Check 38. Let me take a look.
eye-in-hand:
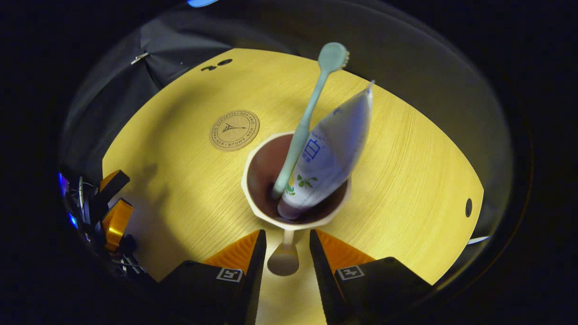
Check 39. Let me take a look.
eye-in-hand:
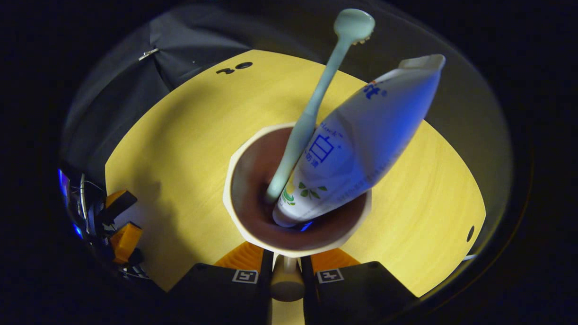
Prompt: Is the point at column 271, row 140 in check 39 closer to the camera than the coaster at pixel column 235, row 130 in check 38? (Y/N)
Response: Y

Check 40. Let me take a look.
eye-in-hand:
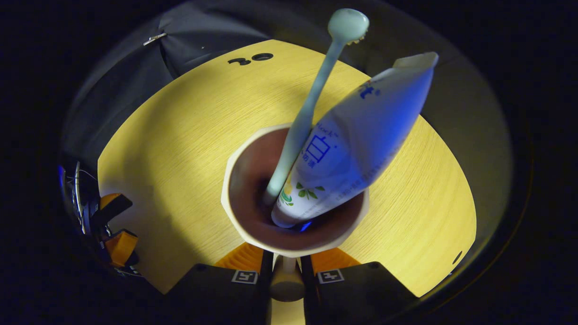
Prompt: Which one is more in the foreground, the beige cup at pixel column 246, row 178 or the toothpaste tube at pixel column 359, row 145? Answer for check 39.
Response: The toothpaste tube

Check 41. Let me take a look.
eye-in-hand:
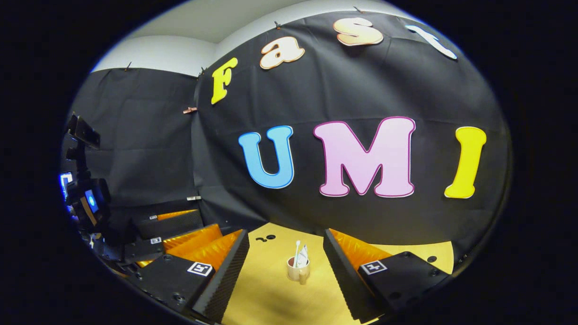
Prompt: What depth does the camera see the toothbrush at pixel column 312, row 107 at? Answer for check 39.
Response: 6.9 centimeters

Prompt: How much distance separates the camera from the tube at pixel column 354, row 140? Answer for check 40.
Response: 5.0 centimeters

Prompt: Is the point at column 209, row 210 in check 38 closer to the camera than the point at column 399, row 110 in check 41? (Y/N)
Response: Y

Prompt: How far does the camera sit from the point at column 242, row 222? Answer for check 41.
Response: 95.2 centimeters

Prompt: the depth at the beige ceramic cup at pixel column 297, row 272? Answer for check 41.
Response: 38.3 centimeters

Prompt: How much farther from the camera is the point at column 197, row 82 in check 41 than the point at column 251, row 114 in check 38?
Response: 63.1 centimeters

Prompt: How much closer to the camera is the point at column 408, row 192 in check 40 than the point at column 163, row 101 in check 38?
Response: 18.0 centimeters

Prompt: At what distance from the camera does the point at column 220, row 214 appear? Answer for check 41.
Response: 94.4 centimeters

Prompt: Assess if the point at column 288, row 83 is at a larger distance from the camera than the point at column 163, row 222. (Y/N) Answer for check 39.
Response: Y

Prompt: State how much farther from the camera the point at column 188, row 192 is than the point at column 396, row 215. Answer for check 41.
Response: 42.3 centimeters

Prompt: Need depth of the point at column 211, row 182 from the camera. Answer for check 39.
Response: 20.7 centimeters

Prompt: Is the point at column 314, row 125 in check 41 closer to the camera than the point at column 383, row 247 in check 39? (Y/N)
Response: N

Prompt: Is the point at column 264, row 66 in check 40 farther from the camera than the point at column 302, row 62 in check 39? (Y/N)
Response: N

